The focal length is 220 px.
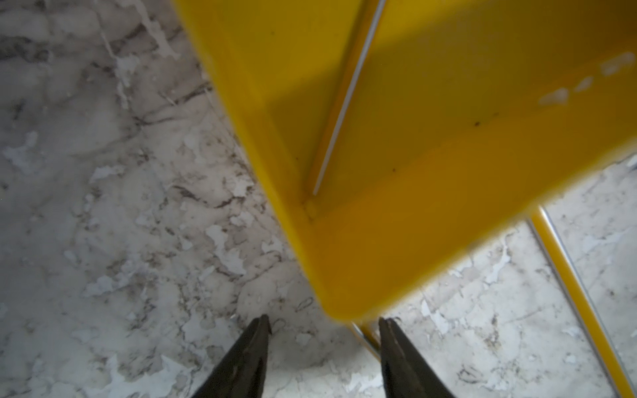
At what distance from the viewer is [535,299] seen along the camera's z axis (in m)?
0.111

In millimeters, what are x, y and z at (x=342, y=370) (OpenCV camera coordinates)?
(10, 73, 104)

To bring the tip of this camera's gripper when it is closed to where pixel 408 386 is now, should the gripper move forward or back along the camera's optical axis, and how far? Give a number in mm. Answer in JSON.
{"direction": "back", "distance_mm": 36}

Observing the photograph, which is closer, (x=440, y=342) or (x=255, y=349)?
(x=255, y=349)

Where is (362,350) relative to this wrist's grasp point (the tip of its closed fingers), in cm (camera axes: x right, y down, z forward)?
(1.9, 1.4, 0.9)

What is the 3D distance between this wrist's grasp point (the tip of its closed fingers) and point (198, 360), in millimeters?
55

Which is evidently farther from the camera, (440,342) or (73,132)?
(440,342)

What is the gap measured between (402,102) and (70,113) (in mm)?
128

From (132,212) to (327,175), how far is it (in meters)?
0.079

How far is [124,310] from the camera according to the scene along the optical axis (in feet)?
0.300

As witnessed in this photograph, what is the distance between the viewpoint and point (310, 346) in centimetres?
10.1

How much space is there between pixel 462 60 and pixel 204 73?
10.4 centimetres

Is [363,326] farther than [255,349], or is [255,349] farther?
[363,326]

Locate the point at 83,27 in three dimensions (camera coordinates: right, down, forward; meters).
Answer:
(-0.087, -0.060, 0.081)

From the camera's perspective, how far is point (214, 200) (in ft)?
0.299

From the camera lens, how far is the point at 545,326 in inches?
4.45

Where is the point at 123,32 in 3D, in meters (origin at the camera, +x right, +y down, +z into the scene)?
(-0.073, -0.059, 0.083)

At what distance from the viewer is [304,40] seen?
8.6cm

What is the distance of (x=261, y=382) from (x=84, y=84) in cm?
12.5

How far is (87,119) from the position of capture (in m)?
0.084

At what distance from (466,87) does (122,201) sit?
5.77 inches

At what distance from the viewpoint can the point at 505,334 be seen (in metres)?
0.111

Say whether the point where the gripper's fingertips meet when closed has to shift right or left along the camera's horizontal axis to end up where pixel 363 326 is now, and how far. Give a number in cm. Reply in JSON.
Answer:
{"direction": "right", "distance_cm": 1.9}

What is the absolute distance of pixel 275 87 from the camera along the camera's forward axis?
0.087m

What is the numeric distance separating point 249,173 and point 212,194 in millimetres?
17
